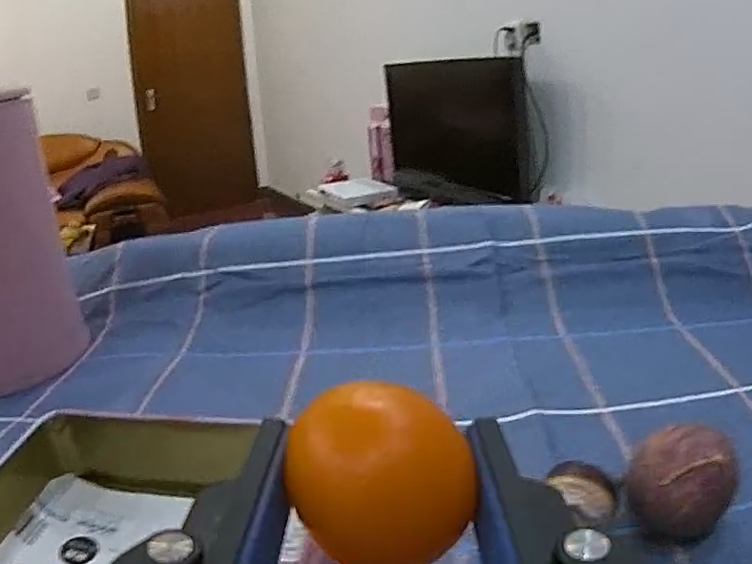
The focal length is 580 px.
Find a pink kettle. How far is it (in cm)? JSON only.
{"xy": [0, 323], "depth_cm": 35.3}
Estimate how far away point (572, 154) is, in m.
1.641
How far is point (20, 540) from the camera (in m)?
0.213
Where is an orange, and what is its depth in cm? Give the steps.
Pixel: (376, 461)
Opposite edges: (309, 532), (449, 420)
Span in pixels = √((449 − 309)² + (532 − 420)²) = 179 px
Physical span ≈ 3.3 cm
Distance from the camera = focal length × physical span ÷ span in pixels = 580 × 3.3 ÷ 179 = 10.7 cm
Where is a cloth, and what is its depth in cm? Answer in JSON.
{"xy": [583, 327], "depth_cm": 39.4}
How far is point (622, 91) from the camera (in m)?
1.397
